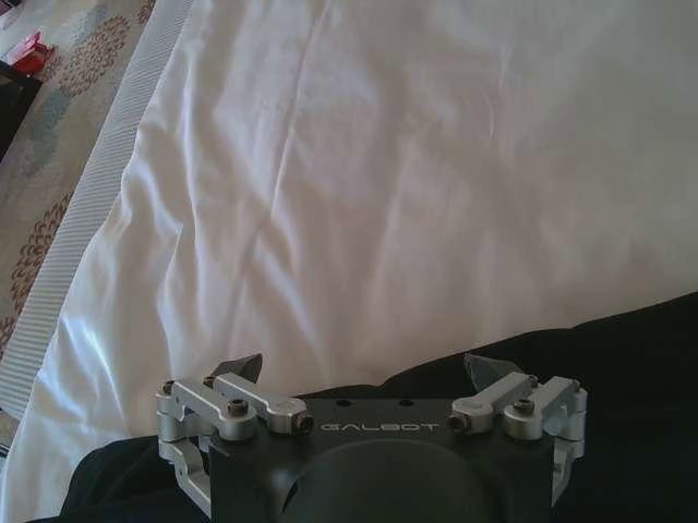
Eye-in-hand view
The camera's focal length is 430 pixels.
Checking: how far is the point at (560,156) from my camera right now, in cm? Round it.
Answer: 27
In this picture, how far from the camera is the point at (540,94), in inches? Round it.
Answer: 12
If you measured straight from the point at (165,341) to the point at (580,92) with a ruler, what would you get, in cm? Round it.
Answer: 38
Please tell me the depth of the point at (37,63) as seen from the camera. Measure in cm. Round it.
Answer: 266
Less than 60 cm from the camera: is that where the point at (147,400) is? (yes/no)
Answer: Yes.
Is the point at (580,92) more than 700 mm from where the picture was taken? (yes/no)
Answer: No.
